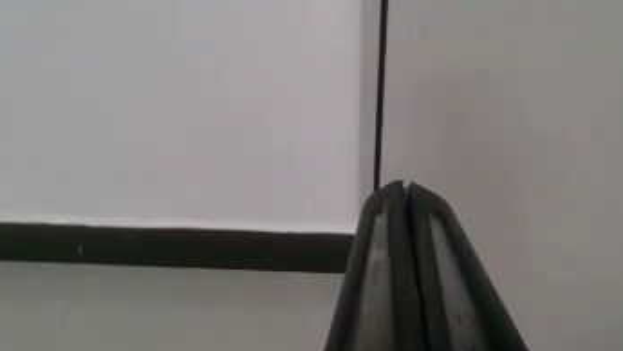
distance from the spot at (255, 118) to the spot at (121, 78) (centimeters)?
15.7 centimeters
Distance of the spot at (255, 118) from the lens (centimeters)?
72.6 centimeters
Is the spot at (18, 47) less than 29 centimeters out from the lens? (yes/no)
no
